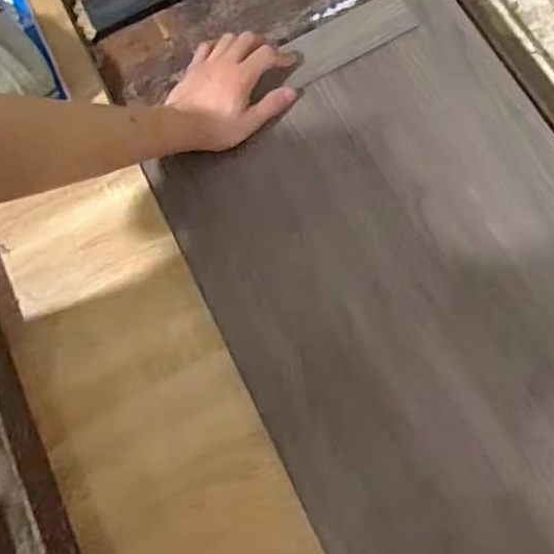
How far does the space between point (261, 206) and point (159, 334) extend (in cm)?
15.4

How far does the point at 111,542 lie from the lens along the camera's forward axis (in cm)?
55.4

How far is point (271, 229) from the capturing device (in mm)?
597

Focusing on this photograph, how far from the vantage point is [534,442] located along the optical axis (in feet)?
1.697

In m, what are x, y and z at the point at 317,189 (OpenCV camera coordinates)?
(0.044, -0.093, 0.600)

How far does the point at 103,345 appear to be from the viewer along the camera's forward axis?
1.934ft

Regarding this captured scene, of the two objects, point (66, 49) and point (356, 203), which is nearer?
point (356, 203)

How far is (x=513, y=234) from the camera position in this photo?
557mm

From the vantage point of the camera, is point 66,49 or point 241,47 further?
point 66,49

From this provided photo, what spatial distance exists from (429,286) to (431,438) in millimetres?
136

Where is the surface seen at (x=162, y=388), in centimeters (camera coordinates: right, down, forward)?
(-9.8, 9.5, 57.3)

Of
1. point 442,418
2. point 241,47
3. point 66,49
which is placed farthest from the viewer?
point 66,49

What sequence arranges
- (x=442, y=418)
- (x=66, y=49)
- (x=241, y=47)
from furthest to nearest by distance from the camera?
(x=66, y=49) > (x=241, y=47) > (x=442, y=418)

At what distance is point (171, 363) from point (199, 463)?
9.0 cm

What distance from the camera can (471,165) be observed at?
58.2cm

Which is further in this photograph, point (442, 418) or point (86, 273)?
point (86, 273)

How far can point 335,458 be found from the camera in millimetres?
544

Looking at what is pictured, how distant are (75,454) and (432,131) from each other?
0.451 meters

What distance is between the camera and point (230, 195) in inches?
23.65

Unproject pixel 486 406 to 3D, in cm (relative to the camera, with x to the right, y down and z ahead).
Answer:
(19.0, 11.4, 52.5)

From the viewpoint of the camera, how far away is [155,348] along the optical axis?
58.0cm

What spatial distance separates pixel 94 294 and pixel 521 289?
41.1cm

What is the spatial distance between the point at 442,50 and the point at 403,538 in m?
0.479
